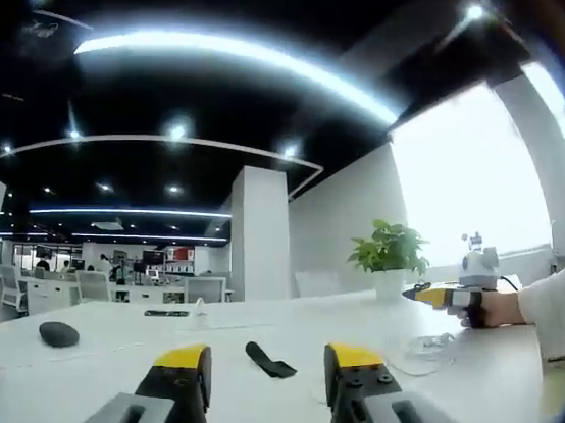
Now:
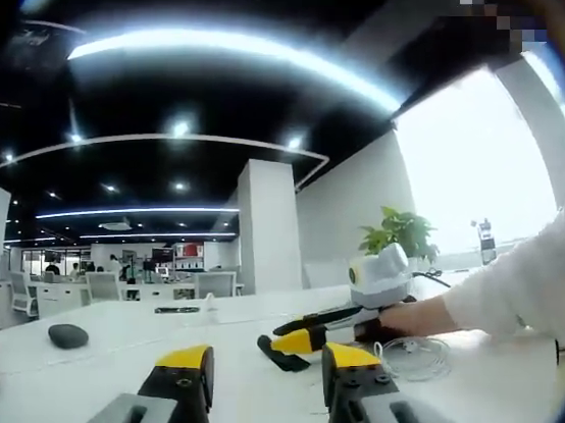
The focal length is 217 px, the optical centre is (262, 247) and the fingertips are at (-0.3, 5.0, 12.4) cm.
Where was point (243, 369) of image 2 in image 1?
[233, 374]
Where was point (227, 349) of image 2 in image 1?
[218, 354]
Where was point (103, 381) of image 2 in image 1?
[94, 381]
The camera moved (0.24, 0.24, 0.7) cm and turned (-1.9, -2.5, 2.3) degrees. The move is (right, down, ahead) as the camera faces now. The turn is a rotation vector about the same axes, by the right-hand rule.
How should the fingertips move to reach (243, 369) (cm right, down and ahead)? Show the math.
Same point in image 1: (233, 374)
Lens distortion: too large to triangulate
Depth by eye ≈ 22.6 cm
Right of the camera ≈ -2.3 cm
Down from the camera ≈ 14.4 cm
Offset = (right, down, depth) - fingertips = (-2.3, 14.4, 22.6) - (-0.3, 5.0, 12.4) = (-2.0, 9.4, 10.2) cm
Would the fingertips close on that exact spot? no
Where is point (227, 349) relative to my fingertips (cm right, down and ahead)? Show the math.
Same point in image 1: (218, 354)
Lens distortion: too large to triangulate
Depth by eye ≈ 30.1 cm
Right of the camera ≈ -5.3 cm
Down from the camera ≈ 15.5 cm
Offset = (right, down, depth) - fingertips = (-5.3, 15.5, 30.1) - (-0.3, 5.0, 12.4) = (-5.0, 10.5, 17.7) cm
Would the fingertips close on that exact spot? no
